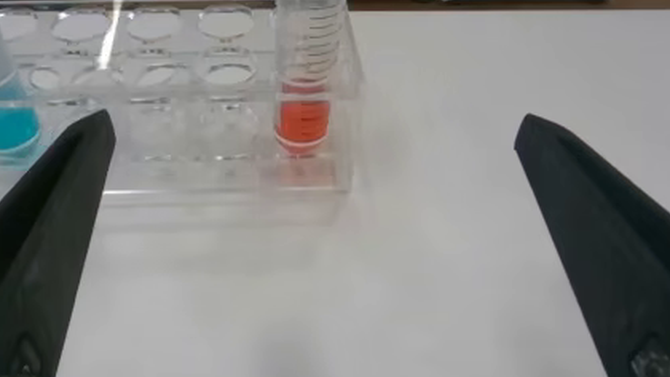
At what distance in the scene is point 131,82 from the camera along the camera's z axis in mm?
232

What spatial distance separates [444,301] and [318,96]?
109 millimetres

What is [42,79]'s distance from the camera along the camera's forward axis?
0.750ft

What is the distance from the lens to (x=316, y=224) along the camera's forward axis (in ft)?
0.867

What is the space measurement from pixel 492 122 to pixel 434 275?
11.8 cm

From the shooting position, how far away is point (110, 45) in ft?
0.794

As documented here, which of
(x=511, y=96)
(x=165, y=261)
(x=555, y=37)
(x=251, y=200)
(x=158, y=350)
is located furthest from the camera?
(x=555, y=37)

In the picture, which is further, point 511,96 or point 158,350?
point 511,96

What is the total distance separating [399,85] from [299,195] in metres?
0.113

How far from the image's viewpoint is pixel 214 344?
0.221m

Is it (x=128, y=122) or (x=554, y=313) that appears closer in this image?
(x=554, y=313)

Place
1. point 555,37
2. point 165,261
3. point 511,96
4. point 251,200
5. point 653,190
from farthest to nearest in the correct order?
1. point 555,37
2. point 511,96
3. point 653,190
4. point 251,200
5. point 165,261

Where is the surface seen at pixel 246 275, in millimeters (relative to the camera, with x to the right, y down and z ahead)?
(-42, 41, 242)

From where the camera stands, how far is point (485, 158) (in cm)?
30.4

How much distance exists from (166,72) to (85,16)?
0.202 feet

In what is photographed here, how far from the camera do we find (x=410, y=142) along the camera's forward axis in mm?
306

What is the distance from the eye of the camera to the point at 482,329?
0.786 ft

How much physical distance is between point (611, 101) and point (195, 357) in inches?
11.71

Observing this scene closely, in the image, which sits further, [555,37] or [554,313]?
[555,37]

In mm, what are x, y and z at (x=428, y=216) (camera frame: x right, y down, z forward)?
(47, 14, 275)

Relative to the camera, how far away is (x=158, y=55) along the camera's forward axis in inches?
9.53

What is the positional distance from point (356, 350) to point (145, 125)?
0.159 meters

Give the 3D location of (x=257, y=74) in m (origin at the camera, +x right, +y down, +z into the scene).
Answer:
(-0.037, -0.055, 0.241)
